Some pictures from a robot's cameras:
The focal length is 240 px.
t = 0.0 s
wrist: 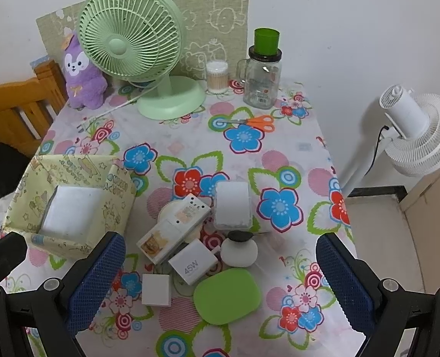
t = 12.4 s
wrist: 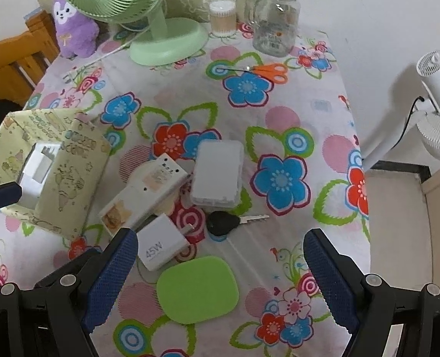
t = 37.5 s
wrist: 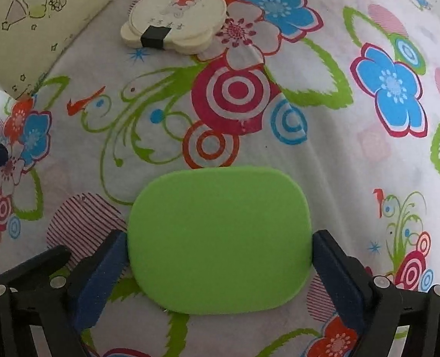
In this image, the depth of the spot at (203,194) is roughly 112 millimeters.
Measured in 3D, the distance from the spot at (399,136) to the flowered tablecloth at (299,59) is 89 millimeters.
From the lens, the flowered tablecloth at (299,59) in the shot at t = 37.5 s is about 138 millimeters away.
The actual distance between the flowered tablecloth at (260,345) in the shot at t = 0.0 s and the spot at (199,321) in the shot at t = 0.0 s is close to 93 millimeters.
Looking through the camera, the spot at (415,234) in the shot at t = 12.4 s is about 912 millimeters away.
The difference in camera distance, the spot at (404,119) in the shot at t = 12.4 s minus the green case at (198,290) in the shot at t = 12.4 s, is 238 millimeters.
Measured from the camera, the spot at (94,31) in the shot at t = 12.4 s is 421 millimeters away.
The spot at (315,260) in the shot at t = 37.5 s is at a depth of 105 millimeters.
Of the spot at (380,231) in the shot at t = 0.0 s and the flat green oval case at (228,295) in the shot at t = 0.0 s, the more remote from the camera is the spot at (380,231) in the shot at t = 0.0 s.
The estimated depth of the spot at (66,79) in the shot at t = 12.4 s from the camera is 432 millimeters.
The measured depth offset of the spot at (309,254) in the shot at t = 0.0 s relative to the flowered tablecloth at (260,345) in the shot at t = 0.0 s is 76 millimeters.
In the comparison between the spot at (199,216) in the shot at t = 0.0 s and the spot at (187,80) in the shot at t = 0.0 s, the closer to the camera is the spot at (199,216) in the shot at t = 0.0 s.
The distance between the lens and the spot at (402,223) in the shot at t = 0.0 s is 1101 millimeters.
